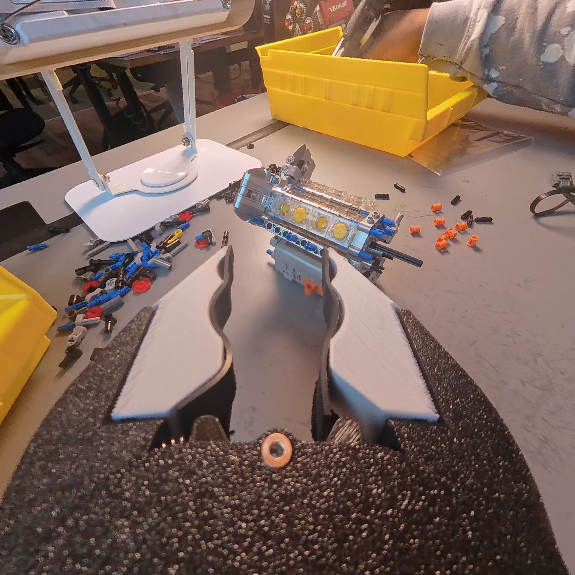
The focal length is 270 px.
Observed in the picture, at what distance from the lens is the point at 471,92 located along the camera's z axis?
367mm

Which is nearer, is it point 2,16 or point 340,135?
point 2,16

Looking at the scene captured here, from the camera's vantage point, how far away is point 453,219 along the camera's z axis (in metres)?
0.282

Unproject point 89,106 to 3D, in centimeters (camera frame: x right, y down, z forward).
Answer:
(-230.8, -211.0, 300.4)

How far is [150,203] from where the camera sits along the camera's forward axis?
1.043 feet

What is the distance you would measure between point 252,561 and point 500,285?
260 mm

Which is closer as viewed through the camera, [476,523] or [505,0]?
[476,523]

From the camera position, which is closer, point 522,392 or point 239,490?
point 239,490

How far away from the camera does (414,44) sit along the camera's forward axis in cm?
37.5

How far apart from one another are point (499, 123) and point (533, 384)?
17.23 inches

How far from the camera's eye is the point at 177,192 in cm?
33.2

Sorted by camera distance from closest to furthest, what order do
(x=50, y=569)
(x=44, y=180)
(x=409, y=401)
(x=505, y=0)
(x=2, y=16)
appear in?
(x=50, y=569)
(x=409, y=401)
(x=2, y=16)
(x=505, y=0)
(x=44, y=180)

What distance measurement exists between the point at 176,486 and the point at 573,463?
205 millimetres

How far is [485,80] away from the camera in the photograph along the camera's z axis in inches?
14.32

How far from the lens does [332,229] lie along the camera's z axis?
179mm

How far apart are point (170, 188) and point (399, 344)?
0.336 meters

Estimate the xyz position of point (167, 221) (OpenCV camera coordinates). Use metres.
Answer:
(-0.133, -0.073, 0.291)

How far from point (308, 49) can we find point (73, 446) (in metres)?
0.627

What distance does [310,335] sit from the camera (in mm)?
203

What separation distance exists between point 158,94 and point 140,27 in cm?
327.3

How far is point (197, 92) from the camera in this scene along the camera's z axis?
93.65 inches

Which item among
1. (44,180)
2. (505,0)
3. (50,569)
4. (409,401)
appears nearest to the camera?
(50,569)

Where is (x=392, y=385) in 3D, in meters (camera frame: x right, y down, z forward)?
(0.026, 0.025, 0.070)
